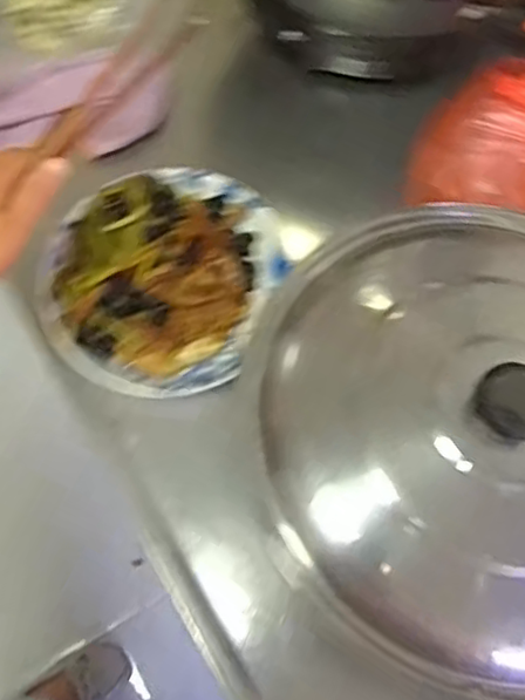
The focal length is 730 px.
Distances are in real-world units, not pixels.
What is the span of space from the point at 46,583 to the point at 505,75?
3.396 feet

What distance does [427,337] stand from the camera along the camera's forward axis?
18.89 inches

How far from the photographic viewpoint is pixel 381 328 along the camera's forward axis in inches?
19.16

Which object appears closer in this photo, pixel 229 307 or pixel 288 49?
pixel 229 307

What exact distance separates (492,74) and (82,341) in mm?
388

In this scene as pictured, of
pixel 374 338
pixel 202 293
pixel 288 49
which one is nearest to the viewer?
pixel 374 338

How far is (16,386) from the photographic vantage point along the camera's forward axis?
3.988ft

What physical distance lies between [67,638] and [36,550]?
144mm

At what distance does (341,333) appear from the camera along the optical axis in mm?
491

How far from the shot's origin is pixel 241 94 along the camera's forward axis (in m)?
0.731

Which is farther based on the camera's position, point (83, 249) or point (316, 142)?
point (316, 142)

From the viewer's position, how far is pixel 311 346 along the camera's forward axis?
49.1 cm

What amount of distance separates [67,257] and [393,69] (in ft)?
1.223

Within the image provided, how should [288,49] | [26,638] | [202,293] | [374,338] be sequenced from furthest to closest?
1. [26,638]
2. [288,49]
3. [202,293]
4. [374,338]

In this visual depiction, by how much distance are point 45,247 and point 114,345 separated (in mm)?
97

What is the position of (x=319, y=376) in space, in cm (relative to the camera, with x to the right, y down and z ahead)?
(3.6, 1.6, 48.3)

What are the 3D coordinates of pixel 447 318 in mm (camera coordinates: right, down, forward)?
(117, -22, 483)

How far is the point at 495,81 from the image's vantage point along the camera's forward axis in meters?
0.583

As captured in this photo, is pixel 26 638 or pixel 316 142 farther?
pixel 26 638

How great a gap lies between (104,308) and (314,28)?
1.061 feet

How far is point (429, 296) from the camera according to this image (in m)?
0.492

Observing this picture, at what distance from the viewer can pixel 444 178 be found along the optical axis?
59.0 centimetres

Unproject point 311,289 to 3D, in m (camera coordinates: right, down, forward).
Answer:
(0.033, -0.043, 0.504)
